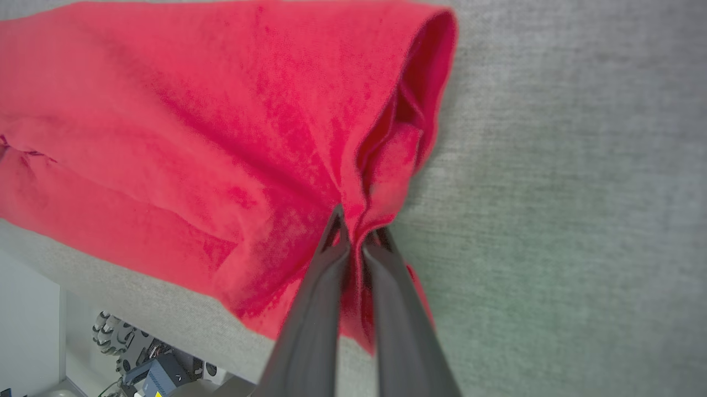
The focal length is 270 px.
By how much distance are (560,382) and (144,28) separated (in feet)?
0.722

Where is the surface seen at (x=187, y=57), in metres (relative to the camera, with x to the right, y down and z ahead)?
(-0.071, -0.060, 0.115)

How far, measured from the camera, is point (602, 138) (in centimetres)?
7.5

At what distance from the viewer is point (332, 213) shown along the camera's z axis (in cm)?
9.6

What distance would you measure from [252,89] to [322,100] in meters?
0.034

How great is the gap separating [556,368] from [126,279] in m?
0.224

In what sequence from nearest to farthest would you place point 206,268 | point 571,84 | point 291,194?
point 571,84 → point 291,194 → point 206,268

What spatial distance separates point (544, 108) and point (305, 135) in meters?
0.079

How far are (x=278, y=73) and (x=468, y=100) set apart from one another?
69mm

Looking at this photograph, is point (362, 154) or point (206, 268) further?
point (206, 268)

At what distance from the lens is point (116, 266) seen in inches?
6.51

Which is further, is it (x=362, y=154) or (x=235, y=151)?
(x=235, y=151)

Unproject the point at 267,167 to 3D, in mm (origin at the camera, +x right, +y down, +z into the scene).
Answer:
(-34, -12, 111)

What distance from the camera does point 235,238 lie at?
120 mm

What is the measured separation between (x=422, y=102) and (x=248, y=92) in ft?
0.224

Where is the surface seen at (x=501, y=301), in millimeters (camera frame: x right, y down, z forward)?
(50, 36, 90)

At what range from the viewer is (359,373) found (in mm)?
113

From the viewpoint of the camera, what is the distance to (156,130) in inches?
4.85

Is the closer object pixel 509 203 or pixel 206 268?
pixel 509 203

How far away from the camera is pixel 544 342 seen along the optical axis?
0.285ft

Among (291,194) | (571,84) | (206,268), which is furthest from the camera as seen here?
(206,268)

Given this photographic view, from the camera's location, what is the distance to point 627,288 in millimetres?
77

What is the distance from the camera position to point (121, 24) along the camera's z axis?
12.6 cm
